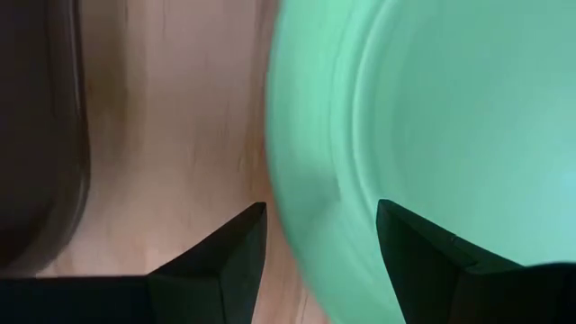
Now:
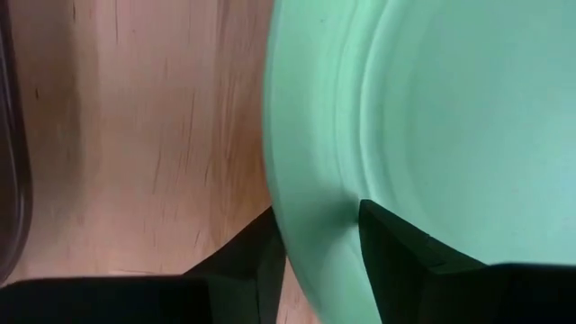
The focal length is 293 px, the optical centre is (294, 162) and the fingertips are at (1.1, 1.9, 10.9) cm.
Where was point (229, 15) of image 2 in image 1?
[267, 17]
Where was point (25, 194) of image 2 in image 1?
[84, 177]
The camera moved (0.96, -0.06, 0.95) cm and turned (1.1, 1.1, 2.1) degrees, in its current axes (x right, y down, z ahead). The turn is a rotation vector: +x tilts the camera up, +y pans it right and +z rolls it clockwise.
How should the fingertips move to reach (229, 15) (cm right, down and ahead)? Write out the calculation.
In image 1: (267, 17)
Lens distortion: small
Without the rotation = (267, 17) rotated by (-1.1, -1.1, -2.1) degrees = (256, 25)
Shift in x = 256 - 229 = 27 px
Pixels from centre = 256 - 294 = -38 px
Depth = (focal length · move right - pixels from centre · move ahead) / shift = (293 · 0.96 - (-38) · 0.95) / 27 = (281.28 - (-36.1)) / 27 = 317.38 / 27 = 11.8 cm
Right of the camera = (x - centre x) · depth / focal length = (229 - 294) · 11.8 / 293 = -2.6 cm
Down from the camera = (y - centre y) · depth / focal length = (15 - 162) · 11.8 / 293 = -5.9 cm
From the fingertips = (right, down, depth) - fingertips = (-2.6, -5.9, 11.8) - (1.1, 1.9, 10.9) = (-3.7, -7.8, 0.9) cm
Between the fingers? no
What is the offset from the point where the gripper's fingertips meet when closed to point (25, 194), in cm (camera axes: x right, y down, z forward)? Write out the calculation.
In image 1: (84, 177)
Lens distortion: small
Without the rotation = (84, 177) rotated by (-1.1, -1.1, -2.1) degrees = (76, 191)
Shift in x = 76 - 25 = 51 px
Pixels from centre = 76 - 294 = -218 px
Depth = (focal length · move right - pixels from centre · move ahead) / shift = (293 · 0.96 - (-218) · 0.95) / 51 = (281.28 - (-207.1)) / 51 = 488.38 / 51 = 9.6 cm
Right of the camera = (x - centre x) · depth / focal length = (25 - 294) · 9.6 / 293 = -8.8 cm
Down from the camera = (y - centre y) · depth / focal length = (194 - 162) · 9.6 / 293 = 1.0 cm
From the fingertips = (right, down, depth) - fingertips = (-8.8, 1.0, 9.6) - (1.1, 1.9, 10.9) = (-9.9, -0.9, -1.3) cm
Between the fingers? no
